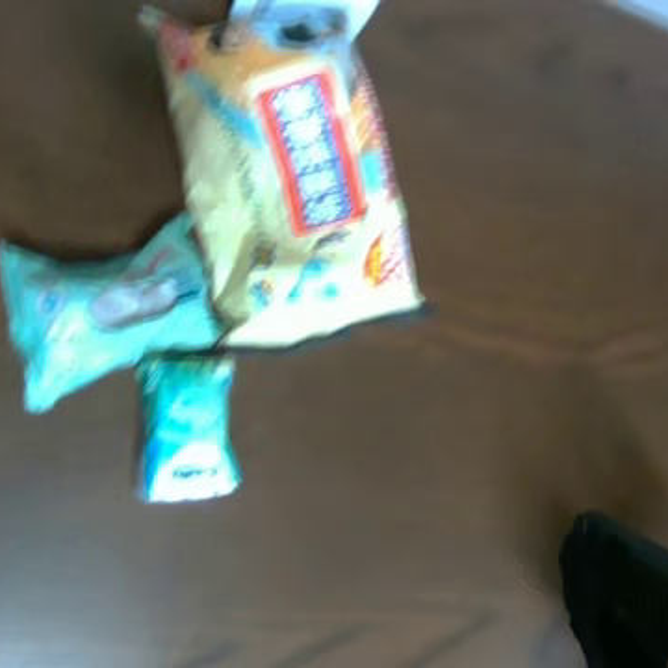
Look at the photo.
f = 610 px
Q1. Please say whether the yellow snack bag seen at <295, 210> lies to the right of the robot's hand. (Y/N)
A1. Y

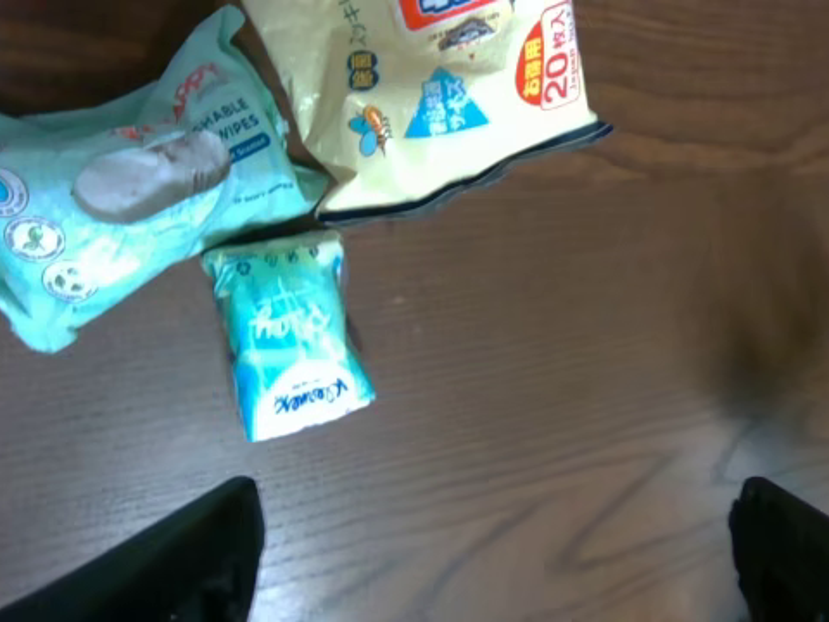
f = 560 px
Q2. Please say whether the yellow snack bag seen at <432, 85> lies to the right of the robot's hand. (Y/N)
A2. N

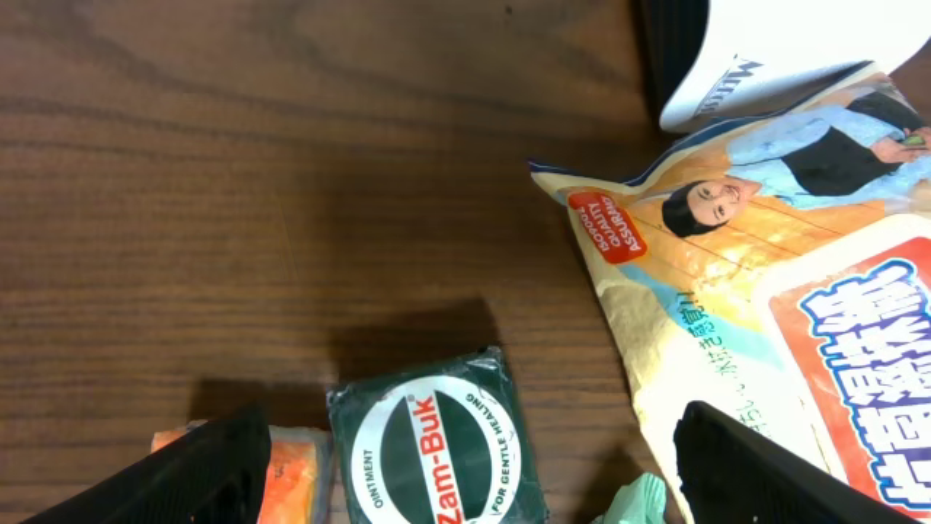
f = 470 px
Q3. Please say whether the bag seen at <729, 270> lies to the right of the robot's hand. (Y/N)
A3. Y

